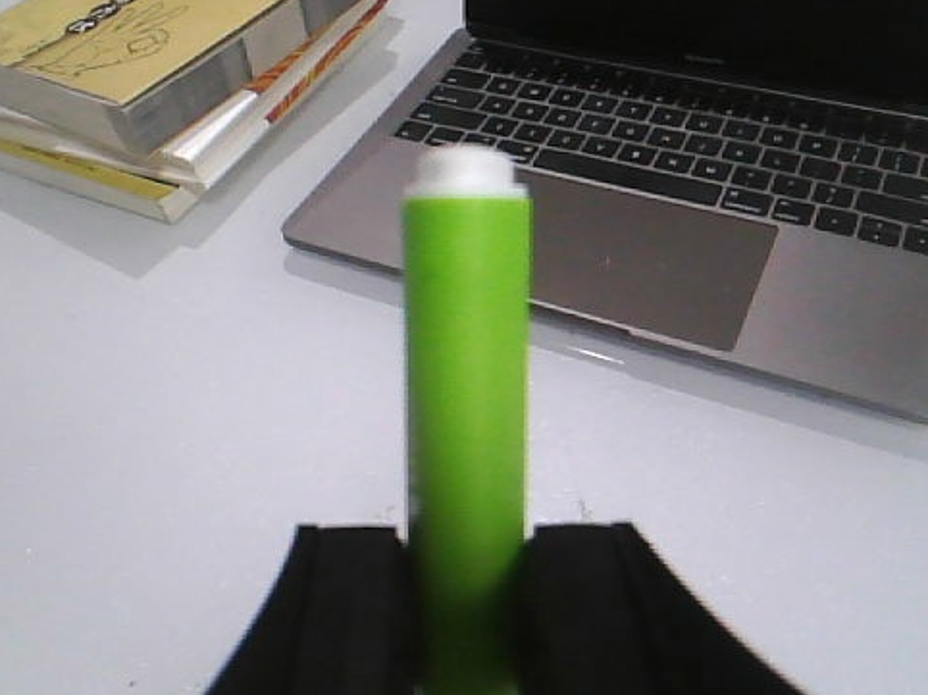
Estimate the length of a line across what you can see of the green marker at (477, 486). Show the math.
True size ≈ 1.3 cm
Opposite edges: (411, 486), (524, 486)
Size in pixels = 524 − 411 = 113 px
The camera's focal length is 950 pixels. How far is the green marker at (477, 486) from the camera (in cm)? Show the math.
Depth = focal length × true size / size in pixels = 950 × 1.3 / 113 = 10.9 cm
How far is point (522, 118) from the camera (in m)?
0.508
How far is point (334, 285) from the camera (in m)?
0.443
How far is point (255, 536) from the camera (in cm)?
35.2
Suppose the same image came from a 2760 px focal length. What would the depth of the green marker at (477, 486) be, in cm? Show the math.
Depth = focal length × true size / size in pixels = 2760 × 1.3 / 113 = 31.8 cm
